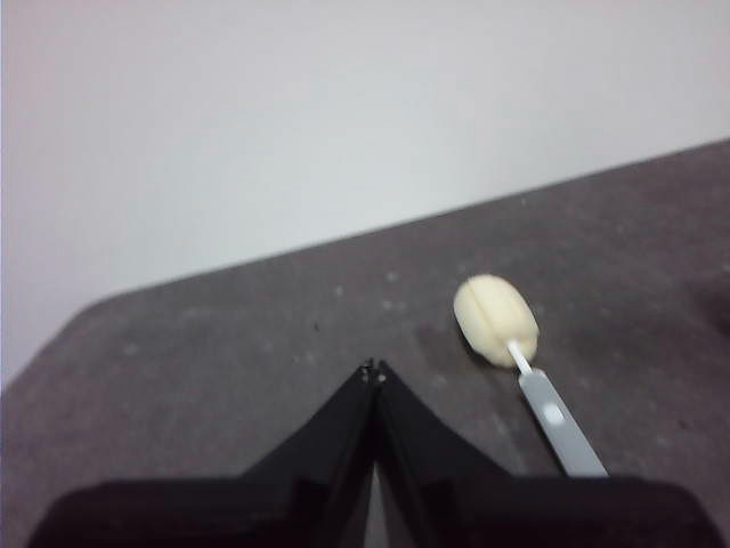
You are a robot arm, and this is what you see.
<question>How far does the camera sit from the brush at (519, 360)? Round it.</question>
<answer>Around 36 cm.</answer>
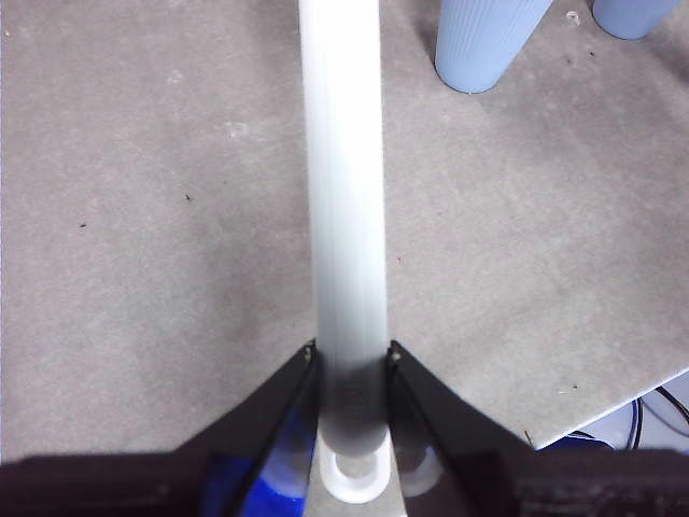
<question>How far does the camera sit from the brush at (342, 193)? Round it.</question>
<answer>Around 11 cm.</answer>
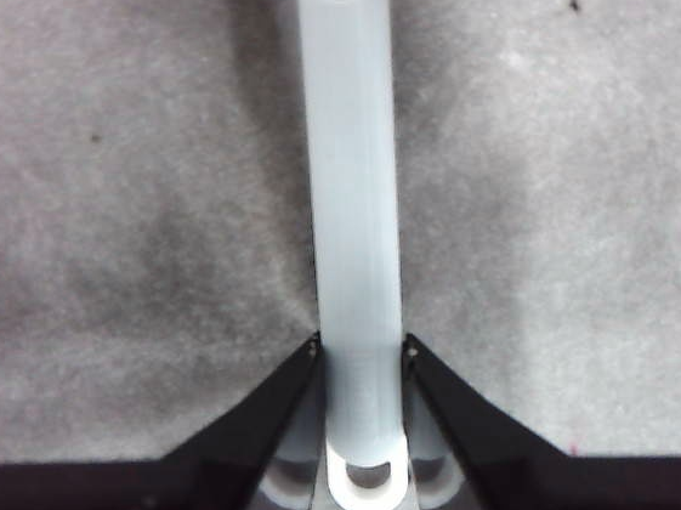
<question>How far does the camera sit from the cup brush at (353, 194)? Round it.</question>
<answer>Around 11 cm.</answer>
